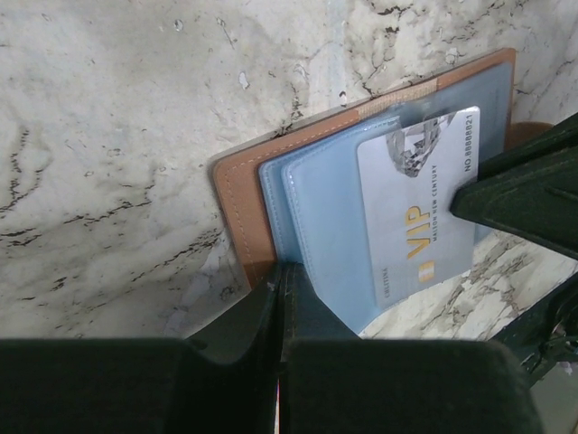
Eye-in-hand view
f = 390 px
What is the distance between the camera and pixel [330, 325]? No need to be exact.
3 inches
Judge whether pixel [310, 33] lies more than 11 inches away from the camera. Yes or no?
no
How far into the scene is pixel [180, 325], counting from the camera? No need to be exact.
5 inches
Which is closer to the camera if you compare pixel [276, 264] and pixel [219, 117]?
pixel [219, 117]
